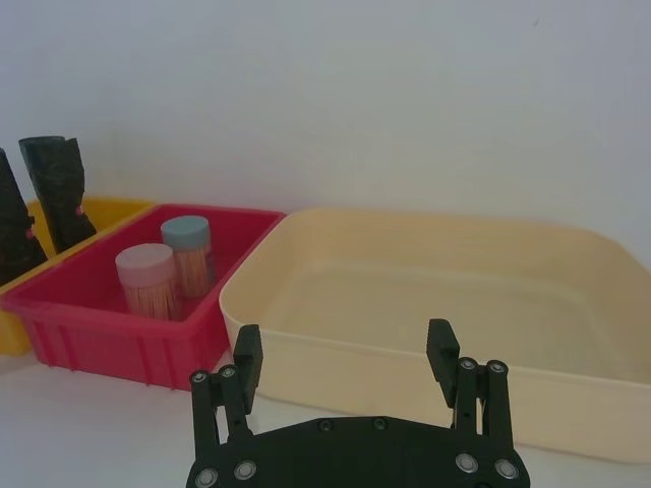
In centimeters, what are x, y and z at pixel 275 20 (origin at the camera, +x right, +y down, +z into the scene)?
(-5.7, -24.4, 43.3)

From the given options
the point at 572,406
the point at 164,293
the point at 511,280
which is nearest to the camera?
the point at 572,406

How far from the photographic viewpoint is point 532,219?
0.46 m

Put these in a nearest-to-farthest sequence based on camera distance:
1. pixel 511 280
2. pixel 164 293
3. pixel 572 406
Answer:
pixel 572 406 → pixel 164 293 → pixel 511 280

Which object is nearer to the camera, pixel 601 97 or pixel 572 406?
pixel 572 406

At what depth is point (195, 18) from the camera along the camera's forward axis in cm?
45.0

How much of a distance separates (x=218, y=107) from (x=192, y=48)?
0.07 m

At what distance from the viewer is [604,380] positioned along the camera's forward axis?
238 mm

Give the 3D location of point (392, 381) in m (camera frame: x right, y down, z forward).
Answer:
(0.044, 0.095, 0.275)

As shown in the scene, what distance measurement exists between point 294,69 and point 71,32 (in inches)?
11.27

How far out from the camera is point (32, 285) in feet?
1.12

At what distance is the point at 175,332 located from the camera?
29.9 centimetres

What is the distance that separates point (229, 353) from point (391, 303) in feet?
0.58

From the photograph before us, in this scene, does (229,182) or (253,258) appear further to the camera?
(229,182)

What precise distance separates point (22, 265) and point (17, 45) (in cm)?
31.4

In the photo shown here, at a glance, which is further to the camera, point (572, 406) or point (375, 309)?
point (375, 309)

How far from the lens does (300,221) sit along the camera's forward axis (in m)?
0.48

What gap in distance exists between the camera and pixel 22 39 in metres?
0.50

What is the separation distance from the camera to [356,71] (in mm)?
437

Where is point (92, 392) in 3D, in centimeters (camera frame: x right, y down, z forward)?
(-20.1, 12.7, 33.7)

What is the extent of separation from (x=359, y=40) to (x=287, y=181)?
0.19 m

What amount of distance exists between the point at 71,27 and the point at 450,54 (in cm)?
45.1

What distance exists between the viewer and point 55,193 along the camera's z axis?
43.4cm
